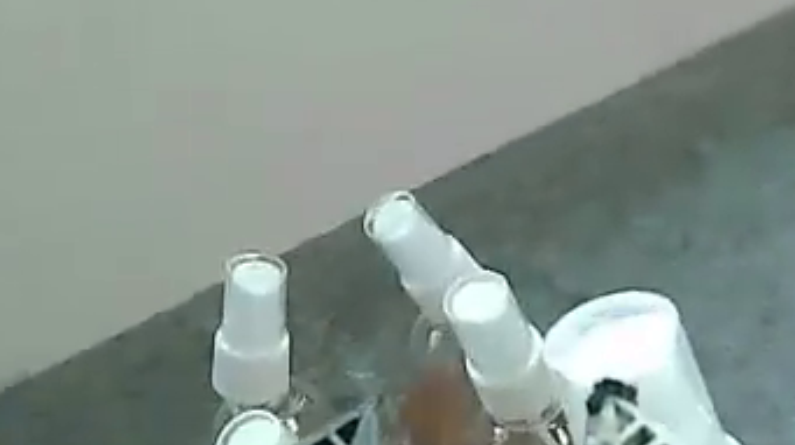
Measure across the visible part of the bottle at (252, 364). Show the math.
True size ~ 2.2 cm
Edges: (212, 367), (289, 363)
Size in pixels = sqrt((289 - 212)**2 + (367 - 363)**2) = 77 px
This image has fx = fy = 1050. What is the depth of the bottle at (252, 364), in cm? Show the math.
Depth = focal length * true size / size in pixels = 1050 * 2.2 / 77 = 30.0 cm
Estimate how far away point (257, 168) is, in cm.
52.3
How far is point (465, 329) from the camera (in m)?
0.257
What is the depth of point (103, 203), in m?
0.491
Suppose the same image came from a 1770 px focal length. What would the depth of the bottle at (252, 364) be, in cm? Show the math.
Depth = focal length * true size / size in pixels = 1770 * 2.2 / 77 = 50.6 cm
